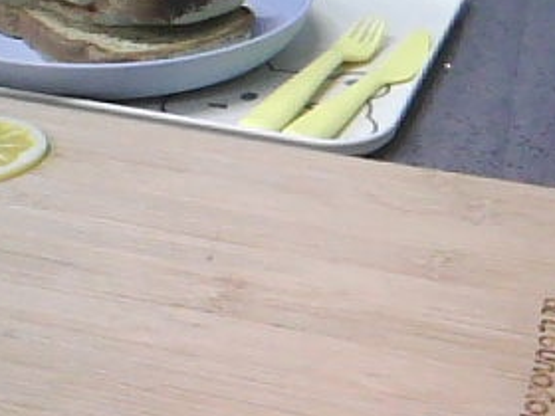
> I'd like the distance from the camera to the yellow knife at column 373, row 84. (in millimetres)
It's about 549mm away.
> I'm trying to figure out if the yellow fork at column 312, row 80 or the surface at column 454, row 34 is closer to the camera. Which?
The yellow fork at column 312, row 80 sits closer.
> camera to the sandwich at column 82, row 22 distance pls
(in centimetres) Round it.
55cm, roughly.
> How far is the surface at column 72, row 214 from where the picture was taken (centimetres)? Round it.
That's 41cm.
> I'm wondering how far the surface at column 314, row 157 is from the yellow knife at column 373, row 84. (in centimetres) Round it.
Roughly 11cm.
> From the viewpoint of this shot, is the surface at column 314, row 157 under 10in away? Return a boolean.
false
